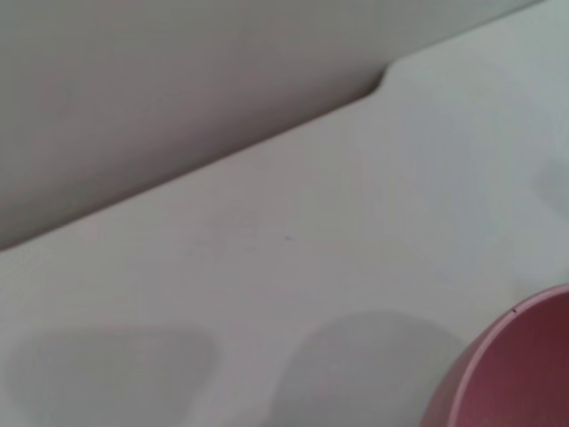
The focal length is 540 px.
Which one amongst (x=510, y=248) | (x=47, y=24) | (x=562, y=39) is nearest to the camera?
(x=47, y=24)

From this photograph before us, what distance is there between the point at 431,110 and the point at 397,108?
29 millimetres

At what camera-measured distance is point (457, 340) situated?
1.073 feet

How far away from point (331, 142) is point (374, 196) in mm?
58

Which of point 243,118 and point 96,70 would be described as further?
point 243,118

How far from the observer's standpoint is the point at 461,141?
43.4cm

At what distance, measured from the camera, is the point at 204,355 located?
0.30 m

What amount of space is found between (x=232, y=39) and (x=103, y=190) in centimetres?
13.2

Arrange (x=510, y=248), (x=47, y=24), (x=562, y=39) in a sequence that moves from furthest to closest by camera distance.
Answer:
(x=562, y=39)
(x=510, y=248)
(x=47, y=24)

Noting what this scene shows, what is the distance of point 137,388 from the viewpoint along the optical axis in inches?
11.13

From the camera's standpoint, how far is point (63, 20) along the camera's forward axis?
10.20 inches

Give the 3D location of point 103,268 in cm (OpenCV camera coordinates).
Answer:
(-10.3, 3.1, 32.2)

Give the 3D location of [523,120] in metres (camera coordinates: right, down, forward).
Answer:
(0.206, -0.080, 0.461)

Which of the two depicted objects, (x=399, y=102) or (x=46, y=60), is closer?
(x=46, y=60)

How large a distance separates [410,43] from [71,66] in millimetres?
300

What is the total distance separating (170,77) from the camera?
32.7 centimetres

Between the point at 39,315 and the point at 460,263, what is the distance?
0.851 ft

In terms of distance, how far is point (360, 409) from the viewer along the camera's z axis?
0.963 ft

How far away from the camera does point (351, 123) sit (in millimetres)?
432

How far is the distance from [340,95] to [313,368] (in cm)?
24.9

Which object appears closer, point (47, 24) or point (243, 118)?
point (47, 24)

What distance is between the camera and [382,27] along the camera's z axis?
0.43 m

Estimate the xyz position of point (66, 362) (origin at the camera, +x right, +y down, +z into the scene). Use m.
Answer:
(-0.111, 0.077, 0.286)
